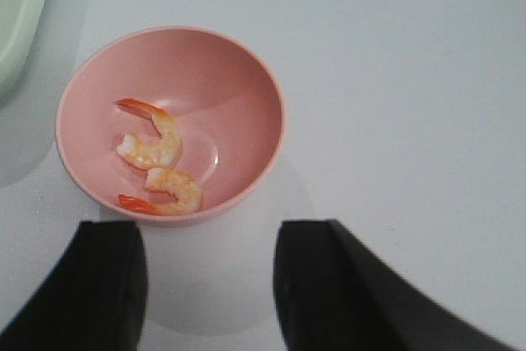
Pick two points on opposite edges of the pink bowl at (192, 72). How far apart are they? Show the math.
Physical span ≈ 13.2 cm
Edges: (73, 75), (267, 172)
Span in the image = √((267 − 73)² + (172 − 75)²) = 217 px
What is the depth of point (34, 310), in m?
0.082
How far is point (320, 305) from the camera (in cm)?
8.4
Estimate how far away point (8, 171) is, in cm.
35.9
